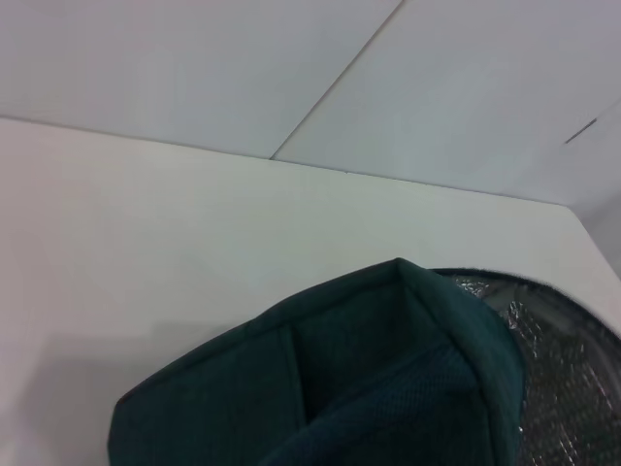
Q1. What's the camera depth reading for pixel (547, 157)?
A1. Looks like 28.1 in.

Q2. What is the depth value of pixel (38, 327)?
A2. About 12.1 in.

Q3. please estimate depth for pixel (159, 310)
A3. Estimated at 14.1 in.

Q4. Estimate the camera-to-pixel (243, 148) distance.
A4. It's roughly 19.1 in from the lens.

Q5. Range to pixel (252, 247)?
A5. Pixel (252, 247) sits about 17.3 in away.

